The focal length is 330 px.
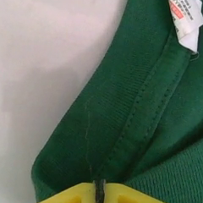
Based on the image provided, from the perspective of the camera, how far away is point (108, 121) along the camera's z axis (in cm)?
13.0

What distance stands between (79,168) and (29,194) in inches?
0.95

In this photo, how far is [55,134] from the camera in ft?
0.425

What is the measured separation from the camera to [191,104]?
13.2 centimetres

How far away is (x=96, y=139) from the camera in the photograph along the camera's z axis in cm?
12.9

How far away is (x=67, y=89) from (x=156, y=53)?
39mm

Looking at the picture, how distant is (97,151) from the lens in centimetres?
12.8

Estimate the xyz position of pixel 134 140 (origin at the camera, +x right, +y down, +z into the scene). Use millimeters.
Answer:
(13, 14, 128)

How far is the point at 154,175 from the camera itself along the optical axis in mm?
122

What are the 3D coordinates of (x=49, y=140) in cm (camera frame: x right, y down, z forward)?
(-2.0, 1.5, 12.9)

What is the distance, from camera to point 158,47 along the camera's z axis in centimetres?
13.5

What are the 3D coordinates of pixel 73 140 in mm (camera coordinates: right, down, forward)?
(-11, 15, 129)

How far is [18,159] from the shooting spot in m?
0.132

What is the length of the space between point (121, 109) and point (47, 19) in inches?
1.84

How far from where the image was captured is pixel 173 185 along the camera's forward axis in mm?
121

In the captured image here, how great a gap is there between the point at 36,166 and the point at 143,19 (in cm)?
7.2

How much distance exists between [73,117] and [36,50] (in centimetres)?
3.0
